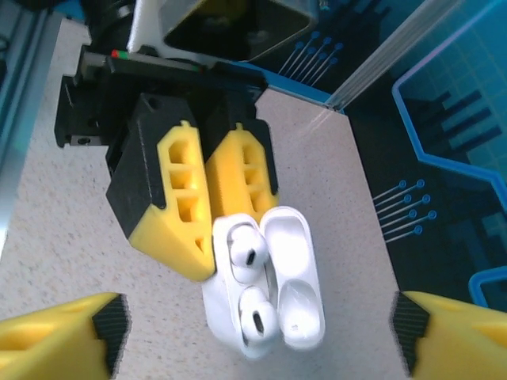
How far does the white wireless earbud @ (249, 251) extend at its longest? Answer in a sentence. It's about 2.3 cm long.
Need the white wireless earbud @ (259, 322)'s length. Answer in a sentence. That's around 2.2 cm.
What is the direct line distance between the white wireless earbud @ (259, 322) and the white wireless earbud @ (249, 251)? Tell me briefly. Roughly 3.0 cm in a straight line.
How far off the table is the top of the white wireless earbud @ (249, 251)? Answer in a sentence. It reaches 35.0 cm.
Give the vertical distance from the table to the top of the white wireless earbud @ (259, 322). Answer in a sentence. Its top is 34.1 cm up.
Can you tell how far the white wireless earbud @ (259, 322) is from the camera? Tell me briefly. 12.4 cm from the camera.
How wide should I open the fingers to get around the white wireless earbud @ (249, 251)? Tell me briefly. Around 1.6 cm across.
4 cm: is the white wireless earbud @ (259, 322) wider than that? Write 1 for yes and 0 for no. 0
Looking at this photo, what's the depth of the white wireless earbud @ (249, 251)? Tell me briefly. Around 12.0 cm.
